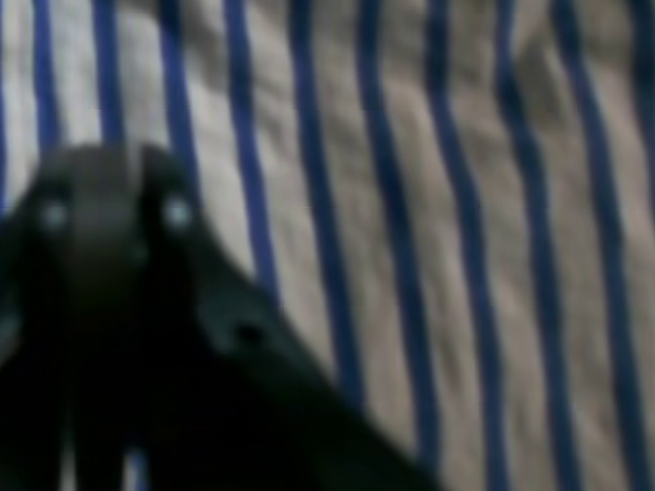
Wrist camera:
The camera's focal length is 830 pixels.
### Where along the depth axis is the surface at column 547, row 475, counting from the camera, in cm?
~21.8 centimetres.

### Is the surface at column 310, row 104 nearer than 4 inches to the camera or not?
No.

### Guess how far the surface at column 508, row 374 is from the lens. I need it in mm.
~220 millimetres.

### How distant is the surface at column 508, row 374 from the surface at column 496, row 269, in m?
~0.026 metres.

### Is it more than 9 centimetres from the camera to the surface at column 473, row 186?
Yes.

